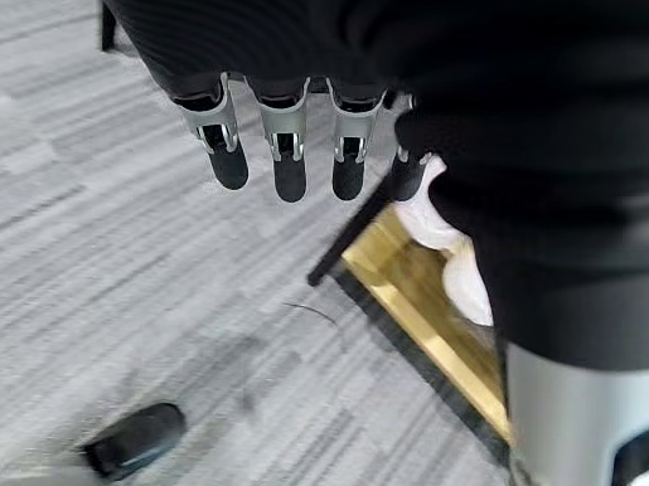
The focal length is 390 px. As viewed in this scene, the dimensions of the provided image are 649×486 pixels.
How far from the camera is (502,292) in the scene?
0.230ft

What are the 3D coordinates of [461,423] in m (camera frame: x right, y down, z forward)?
(0.251, 0.332, 0.704)

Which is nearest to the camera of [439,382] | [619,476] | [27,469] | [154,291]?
[619,476]

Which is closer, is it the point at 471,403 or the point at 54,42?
the point at 471,403

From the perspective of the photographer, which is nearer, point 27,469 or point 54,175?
point 27,469

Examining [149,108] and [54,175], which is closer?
[54,175]

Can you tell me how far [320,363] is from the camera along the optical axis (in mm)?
668

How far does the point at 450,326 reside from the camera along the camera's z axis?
68.8cm

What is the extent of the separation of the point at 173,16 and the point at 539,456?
0.11 meters

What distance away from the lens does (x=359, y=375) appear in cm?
68.1

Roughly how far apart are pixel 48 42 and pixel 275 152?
843 mm

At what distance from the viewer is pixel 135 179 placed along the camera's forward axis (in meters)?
0.70

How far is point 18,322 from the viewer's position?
542mm

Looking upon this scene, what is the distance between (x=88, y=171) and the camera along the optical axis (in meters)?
0.68

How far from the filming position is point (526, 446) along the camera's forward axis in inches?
3.10

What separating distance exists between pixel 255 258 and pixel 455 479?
518 mm

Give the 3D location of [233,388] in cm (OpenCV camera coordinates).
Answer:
(-14.4, 23.1, 60.1)

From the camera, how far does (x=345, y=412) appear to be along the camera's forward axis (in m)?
0.65

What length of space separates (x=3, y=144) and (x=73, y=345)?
0.36m

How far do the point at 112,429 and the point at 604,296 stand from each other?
2.053ft

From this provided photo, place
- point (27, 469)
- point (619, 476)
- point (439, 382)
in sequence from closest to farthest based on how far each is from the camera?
1. point (619, 476)
2. point (27, 469)
3. point (439, 382)

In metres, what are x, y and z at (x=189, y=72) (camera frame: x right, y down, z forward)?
(-0.030, -0.038, 0.091)

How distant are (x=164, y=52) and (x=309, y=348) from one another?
628mm
